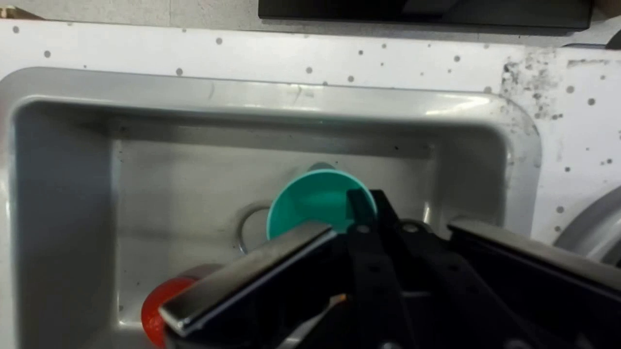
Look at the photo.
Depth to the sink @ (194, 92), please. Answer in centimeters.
16.0 cm.
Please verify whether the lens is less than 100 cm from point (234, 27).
Yes.
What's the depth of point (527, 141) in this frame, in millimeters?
152 mm.
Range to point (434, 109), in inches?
6.2 in.
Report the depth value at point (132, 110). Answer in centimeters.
17.6 cm.
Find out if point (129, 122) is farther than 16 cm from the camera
Yes.
